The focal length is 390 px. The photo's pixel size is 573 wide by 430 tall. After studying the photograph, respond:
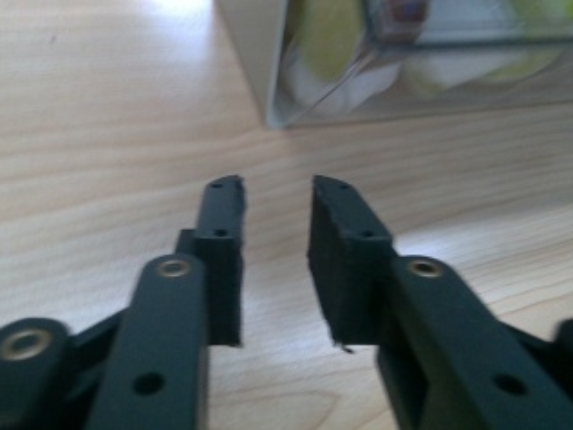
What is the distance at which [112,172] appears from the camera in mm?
166

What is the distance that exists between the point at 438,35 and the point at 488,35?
2.5cm

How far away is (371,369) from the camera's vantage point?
0.15m

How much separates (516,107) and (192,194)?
0.21 meters

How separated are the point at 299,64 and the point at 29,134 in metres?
0.12

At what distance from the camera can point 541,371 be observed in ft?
0.18

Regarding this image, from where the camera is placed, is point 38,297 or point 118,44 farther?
point 118,44

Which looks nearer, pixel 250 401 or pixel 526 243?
pixel 250 401

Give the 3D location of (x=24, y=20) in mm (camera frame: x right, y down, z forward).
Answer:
(-145, -108, 203)

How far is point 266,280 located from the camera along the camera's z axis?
156 mm

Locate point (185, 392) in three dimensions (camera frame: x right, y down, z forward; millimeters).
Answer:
(-13, 22, 48)

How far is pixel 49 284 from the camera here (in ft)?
0.45

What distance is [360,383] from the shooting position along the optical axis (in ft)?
0.47

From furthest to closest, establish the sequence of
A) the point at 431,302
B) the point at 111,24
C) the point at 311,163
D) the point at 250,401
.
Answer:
the point at 111,24 → the point at 311,163 → the point at 250,401 → the point at 431,302

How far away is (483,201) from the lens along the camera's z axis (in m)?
0.20

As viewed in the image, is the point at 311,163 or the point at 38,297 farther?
the point at 311,163

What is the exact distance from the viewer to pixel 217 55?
221 millimetres

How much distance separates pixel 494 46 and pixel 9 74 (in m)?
0.21

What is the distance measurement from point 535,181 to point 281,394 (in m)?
0.18

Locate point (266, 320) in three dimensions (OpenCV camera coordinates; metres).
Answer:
(-0.008, 0.040, 0.148)

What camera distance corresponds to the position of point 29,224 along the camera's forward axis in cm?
14.6

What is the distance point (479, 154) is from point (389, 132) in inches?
2.02

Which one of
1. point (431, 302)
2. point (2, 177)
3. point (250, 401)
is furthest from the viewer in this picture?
point (2, 177)
